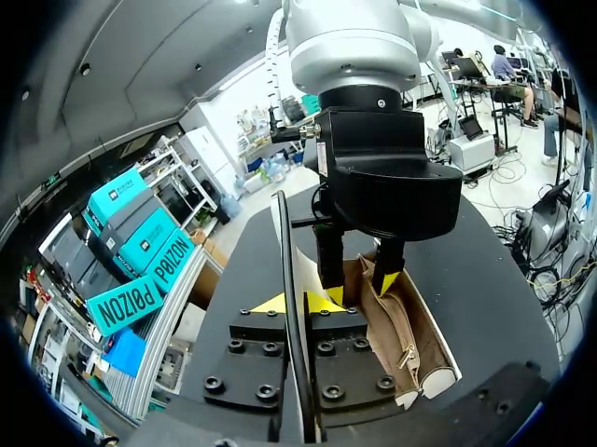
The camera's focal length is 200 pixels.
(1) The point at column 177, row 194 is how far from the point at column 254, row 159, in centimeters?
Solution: 222.6 cm
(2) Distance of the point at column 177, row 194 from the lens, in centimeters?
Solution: 301.1 cm
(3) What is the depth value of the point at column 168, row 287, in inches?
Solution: 28.9 in
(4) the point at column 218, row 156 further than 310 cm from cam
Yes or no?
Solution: yes
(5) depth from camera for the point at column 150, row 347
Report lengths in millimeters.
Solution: 478 mm
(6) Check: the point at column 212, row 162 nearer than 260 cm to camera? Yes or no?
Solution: no
